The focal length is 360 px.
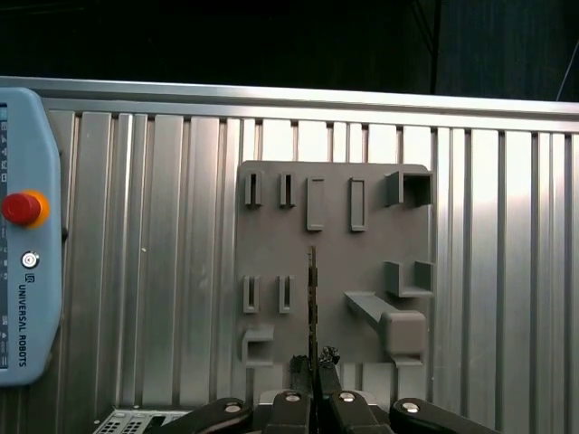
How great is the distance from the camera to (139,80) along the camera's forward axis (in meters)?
1.189

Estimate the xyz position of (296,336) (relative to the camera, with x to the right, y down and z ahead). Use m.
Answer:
(0.009, 0.123, 0.382)

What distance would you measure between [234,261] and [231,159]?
0.111 metres

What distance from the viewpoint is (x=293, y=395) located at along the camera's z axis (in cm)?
11.7

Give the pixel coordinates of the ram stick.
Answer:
[312,289]

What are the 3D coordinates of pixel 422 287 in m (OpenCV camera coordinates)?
(0.139, 0.067, 0.368)

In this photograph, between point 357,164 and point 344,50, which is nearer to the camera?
point 357,164

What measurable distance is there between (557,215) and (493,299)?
12.2 centimetres

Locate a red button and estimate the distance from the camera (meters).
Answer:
(20, 208), 0.326 meters

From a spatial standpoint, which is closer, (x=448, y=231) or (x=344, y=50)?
(x=448, y=231)

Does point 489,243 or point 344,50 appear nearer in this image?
point 489,243

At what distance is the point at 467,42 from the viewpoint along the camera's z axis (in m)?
1.270

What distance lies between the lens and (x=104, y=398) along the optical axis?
375 mm

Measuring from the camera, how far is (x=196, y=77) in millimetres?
1198

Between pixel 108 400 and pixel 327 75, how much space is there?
1141 mm

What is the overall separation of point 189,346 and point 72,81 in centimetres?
31.4

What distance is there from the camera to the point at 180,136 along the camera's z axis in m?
0.389

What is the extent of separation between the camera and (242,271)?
383 mm

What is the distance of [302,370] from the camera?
0.147 m
